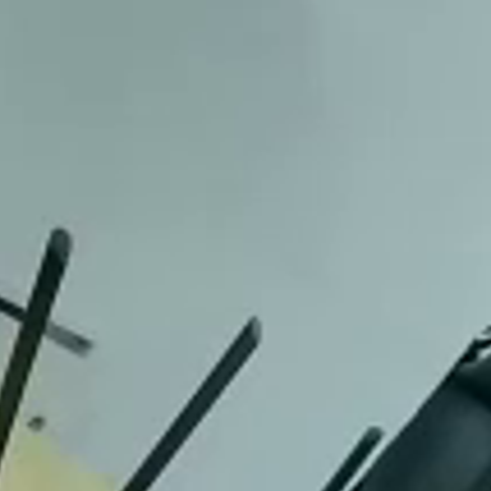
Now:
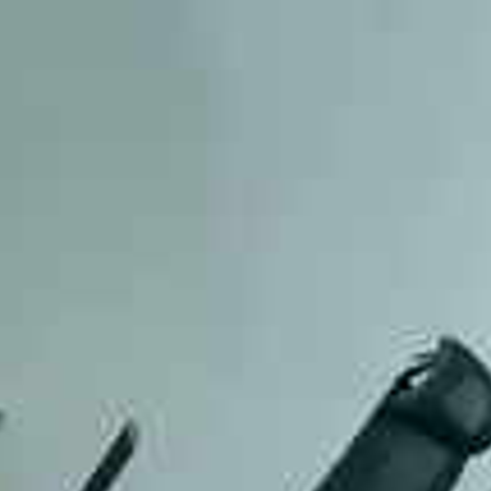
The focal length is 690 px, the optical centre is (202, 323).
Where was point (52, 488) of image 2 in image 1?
[139, 421]
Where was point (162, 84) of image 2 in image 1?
[269, 22]
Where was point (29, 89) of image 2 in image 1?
[144, 16]
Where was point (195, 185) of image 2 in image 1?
[293, 125]
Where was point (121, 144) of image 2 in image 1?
[227, 78]
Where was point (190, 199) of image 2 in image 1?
[288, 139]
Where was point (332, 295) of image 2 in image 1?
[416, 250]
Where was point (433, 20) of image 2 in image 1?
out of view
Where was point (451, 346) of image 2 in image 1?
out of view
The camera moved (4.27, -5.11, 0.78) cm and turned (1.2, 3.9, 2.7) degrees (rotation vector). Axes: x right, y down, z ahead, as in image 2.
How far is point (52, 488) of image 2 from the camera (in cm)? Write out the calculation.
Match in image 1: (139, 421)
Lens distortion: too large to triangulate
Estimated depth ≈ 75.8 cm
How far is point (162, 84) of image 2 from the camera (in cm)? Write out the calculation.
Match in image 1: (269, 22)
Lens distortion: too large to triangulate
Estimated depth ≈ 60.4 cm
